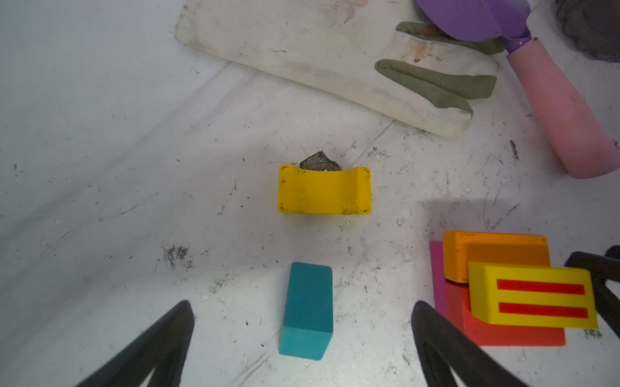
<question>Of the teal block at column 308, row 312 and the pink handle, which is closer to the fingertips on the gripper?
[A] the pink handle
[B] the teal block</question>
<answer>B</answer>
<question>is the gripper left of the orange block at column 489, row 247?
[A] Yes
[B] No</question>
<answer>A</answer>
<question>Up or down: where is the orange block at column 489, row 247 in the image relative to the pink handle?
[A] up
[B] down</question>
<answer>B</answer>
